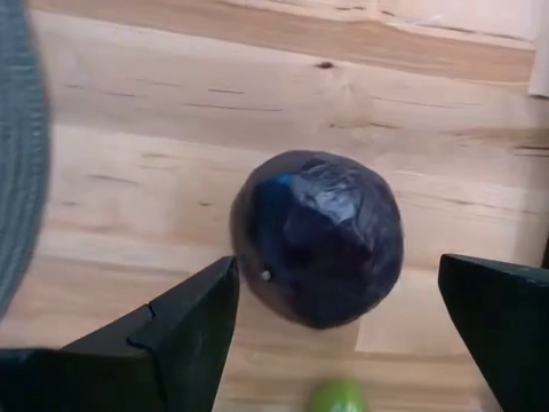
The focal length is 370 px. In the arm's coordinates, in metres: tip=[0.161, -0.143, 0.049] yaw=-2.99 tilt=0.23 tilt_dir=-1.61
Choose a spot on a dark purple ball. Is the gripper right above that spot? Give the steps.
Dark purple ball: at (317, 239)
Going straight down, the gripper lands at: (337, 262)
Error right in the picture ≈ -0.007 m
Error up in the picture ≈ 0.007 m
Picture right, in the arm's axes = (cos(yaw), sin(yaw)) = (cos(-2.99), sin(-2.99)) = (-0.989, -0.151)
Picture up, in the arm's axes = (-sin(yaw), cos(yaw)) = (0.151, -0.989)
Move = error right × picture right + error up × picture up = -0.007 × (-0.989, -0.151) + 0.007 × (0.151, -0.989) = (0.008, -0.006) m
New position = tip + move = (0.161, -0.143) + (0.008, -0.006) = (0.169, -0.149) m
Distance to move = √(0.008² + (-0.006)²) = 0.010 m
Lined up (within 0.02 m)? 0.010 < 0.02, so yes
